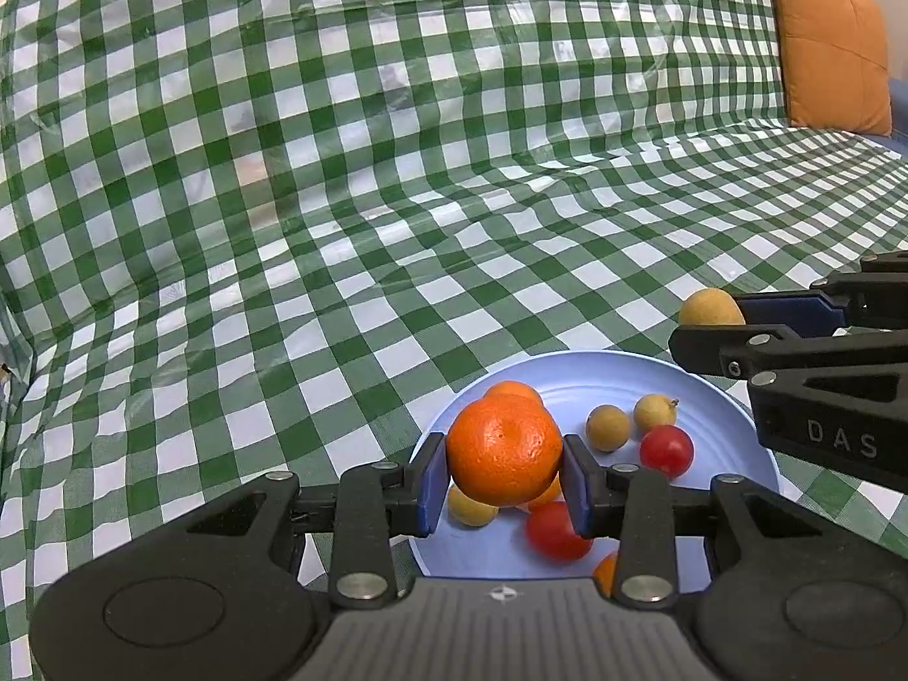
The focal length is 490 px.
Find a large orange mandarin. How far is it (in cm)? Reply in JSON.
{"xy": [503, 452], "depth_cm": 13.8}
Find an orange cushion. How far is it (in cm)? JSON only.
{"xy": [832, 44], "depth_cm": 76.6}
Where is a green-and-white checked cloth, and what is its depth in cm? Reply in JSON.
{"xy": [454, 186], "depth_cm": 57.1}
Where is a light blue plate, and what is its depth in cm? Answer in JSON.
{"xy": [729, 414], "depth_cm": 26.7}
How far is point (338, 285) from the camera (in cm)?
42.4
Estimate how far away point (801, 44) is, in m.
0.775
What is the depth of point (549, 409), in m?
0.302
